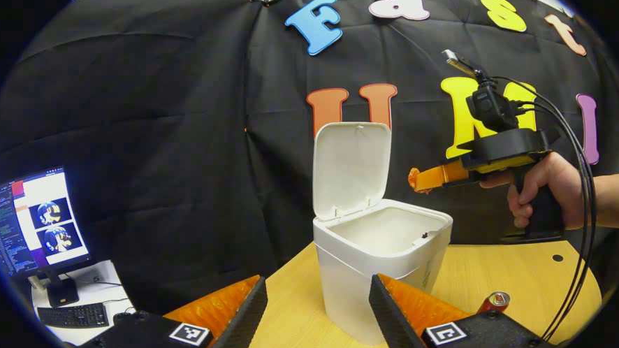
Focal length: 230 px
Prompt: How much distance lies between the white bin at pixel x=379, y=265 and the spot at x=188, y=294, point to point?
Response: 912mm.

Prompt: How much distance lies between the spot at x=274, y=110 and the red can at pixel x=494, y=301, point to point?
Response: 947mm.

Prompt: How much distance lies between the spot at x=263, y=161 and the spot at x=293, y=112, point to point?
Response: 254mm.

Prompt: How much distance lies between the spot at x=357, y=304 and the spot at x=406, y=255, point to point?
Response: 157mm.

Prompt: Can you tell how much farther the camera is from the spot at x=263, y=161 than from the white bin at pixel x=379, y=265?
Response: 631mm.

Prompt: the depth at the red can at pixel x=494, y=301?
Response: 265mm.

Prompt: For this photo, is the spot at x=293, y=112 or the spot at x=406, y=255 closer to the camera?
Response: The spot at x=406, y=255.

